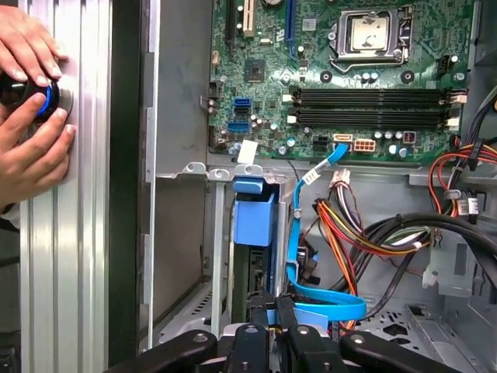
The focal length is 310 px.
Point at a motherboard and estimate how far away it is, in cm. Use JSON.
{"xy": [313, 75], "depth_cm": 30.8}
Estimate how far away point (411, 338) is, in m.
0.26
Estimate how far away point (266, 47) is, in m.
0.32
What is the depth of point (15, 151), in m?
0.35
